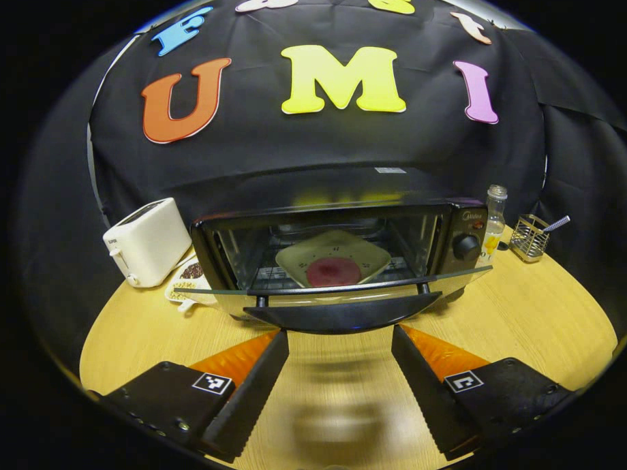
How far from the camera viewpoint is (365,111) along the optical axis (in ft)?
1.552

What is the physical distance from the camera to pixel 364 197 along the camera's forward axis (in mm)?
205

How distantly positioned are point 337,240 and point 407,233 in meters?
0.120

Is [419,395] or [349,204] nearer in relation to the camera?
[419,395]

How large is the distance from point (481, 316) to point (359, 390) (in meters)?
0.215

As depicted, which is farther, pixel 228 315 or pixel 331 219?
pixel 228 315

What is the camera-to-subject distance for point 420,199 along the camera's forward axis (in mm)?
192

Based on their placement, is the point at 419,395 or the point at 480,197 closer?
the point at 419,395

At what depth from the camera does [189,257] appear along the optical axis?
47.9cm

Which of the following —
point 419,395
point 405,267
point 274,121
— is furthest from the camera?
point 274,121

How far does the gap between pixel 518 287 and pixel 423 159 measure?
446mm

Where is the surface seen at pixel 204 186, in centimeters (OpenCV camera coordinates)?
(-30.4, -15.1, 53.3)

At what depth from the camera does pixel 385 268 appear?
0.301 meters

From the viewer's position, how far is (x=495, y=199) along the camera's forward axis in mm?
260

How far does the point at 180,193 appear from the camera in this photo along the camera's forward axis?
0.532m

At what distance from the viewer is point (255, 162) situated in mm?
520

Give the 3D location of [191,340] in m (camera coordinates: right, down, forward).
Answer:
(-0.198, 0.181, 0.262)

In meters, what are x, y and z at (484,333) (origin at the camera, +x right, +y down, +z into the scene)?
(0.230, 0.156, 0.201)

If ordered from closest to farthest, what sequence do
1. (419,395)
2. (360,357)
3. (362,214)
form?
(419,395) < (362,214) < (360,357)

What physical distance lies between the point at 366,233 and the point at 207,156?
0.468 m

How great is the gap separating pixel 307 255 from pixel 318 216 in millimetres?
157

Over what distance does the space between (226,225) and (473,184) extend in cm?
69.7

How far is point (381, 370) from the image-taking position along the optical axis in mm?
199
